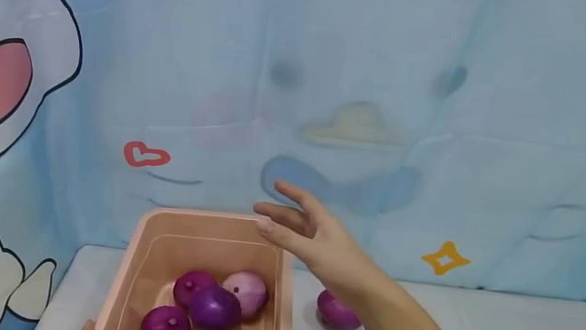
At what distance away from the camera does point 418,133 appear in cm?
63.0

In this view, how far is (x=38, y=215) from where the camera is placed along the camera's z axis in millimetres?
635

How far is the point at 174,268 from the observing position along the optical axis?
0.761 metres

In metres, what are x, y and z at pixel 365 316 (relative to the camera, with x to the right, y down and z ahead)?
(0.066, 0.159, 0.456)

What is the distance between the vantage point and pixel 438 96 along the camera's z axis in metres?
0.593

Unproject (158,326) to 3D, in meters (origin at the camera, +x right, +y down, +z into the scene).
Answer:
(-0.192, 0.264, 0.632)

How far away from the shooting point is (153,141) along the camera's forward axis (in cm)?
63.9

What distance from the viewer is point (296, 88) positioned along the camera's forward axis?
0.583m

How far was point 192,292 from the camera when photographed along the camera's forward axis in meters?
0.708

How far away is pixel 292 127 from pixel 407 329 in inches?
11.72

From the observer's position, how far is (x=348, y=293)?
0.460 m

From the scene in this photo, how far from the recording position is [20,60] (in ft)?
1.664

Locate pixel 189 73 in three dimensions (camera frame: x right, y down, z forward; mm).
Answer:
(-128, -129, 574)

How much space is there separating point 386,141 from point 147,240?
364 millimetres
